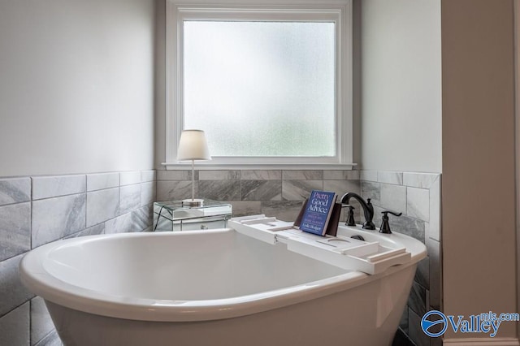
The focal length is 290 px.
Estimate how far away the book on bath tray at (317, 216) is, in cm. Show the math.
Edge pixels: (323, 190), (311, 234)
True size ≈ 20.9 cm
Size in pixels = √((323 - 311)² + (234 - 190)²) = 46 px
Depth = focal length · true size / size in pixels = 290 · 20.9 / 46 = 131.8 cm
